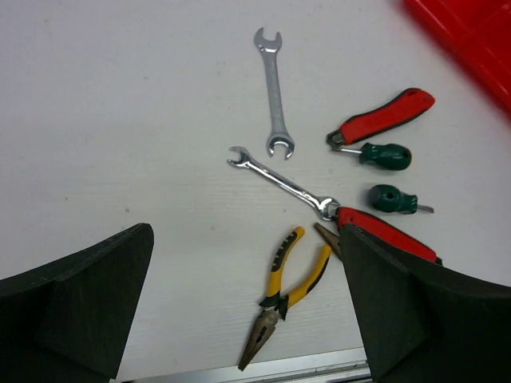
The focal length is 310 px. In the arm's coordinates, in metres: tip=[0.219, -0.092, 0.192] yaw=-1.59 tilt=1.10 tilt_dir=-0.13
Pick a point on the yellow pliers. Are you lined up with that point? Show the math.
Yellow pliers: at (275, 305)
Going straight down, the gripper lands at: (216, 246)
Offset right in the picture ≈ 0.063 m
Offset up in the picture ≈ -0.063 m
Picture right, in the arm's axes = (cos(yaw), sin(yaw)) = (cos(-1.59), sin(-1.59)) = (-0.019, -1.000)
Picture up, in the arm's axes = (-sin(yaw), cos(yaw)) = (1.000, -0.019)
Move = offset right × picture right + offset up × picture up = 0.063 × (-0.019, -1.000) + (-0.063) × (1.000, -0.019) = (-0.064, -0.062) m
Target = tip + move = (0.219, -0.092) + (-0.064, -0.062) = (0.155, -0.154) m
Length of the move = √((-0.064)² + (-0.062)²) = 0.089 m
Lined up (within 0.02 m)? 0.089 ≥ 0.02, so no
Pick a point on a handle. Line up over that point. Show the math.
Handle: at (378, 227)
Going straight down, the gripper lands at: (216, 246)
Offset right in the picture ≈ 0.185 m
Offset up in the picture ≈ 0.021 m
Picture right, in the arm's axes = (cos(yaw), sin(yaw)) = (cos(-1.59), sin(-1.59)) = (-0.019, -1.000)
Picture up, in the arm's axes = (-sin(yaw), cos(yaw)) = (1.000, -0.019)
Move = offset right × picture right + offset up × picture up = 0.185 × (-0.019, -1.000) + 0.021 × (1.000, -0.019) = (0.017, -0.185) m
Target = tip + move = (0.219, -0.092) + (0.017, -0.185) = (0.236, -0.277) m
Length of the move = √(0.017² + (-0.185)²) = 0.186 m
Already lined up (within 0.02 m)? 0.186 ≥ 0.02, so no
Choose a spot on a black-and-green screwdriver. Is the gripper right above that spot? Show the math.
Black-and-green screwdriver: at (386, 199)
Going straight down, the gripper lands at: (216, 246)
Offset right in the picture ≈ 0.189 m
Offset up in the picture ≈ 0.053 m
Picture right, in the arm's axes = (cos(yaw), sin(yaw)) = (cos(-1.59), sin(-1.59)) = (-0.019, -1.000)
Picture up, in the arm's axes = (-sin(yaw), cos(yaw)) = (1.000, -0.019)
Move = offset right × picture right + offset up × picture up = 0.189 × (-0.019, -1.000) + 0.053 × (1.000, -0.019) = (0.049, -0.190) m
Target = tip + move = (0.219, -0.092) + (0.049, -0.190) = (0.268, -0.282) m
Length of the move = √(0.049² + (-0.190)²) = 0.196 m
Lined up (within 0.02 m)? 0.196 ≥ 0.02, so no
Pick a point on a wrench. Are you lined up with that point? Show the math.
Wrench: at (325, 207)
Going straight down, the gripper lands at: (216, 246)
Offset right in the picture ≈ 0.126 m
Offset up in the picture ≈ 0.045 m
Picture right, in the arm's axes = (cos(yaw), sin(yaw)) = (cos(-1.59), sin(-1.59)) = (-0.019, -1.000)
Picture up, in the arm's axes = (-sin(yaw), cos(yaw)) = (1.000, -0.019)
Move = offset right × picture right + offset up × picture up = 0.126 × (-0.019, -1.000) + 0.045 × (1.000, -0.019) = (0.043, -0.127) m
Target = tip + move = (0.219, -0.092) + (0.043, -0.127) = (0.262, -0.219) m
Length of the move = √(0.043² + (-0.127)²) = 0.134 m
Lined up (within 0.02 m)? 0.134 ≥ 0.02, so no
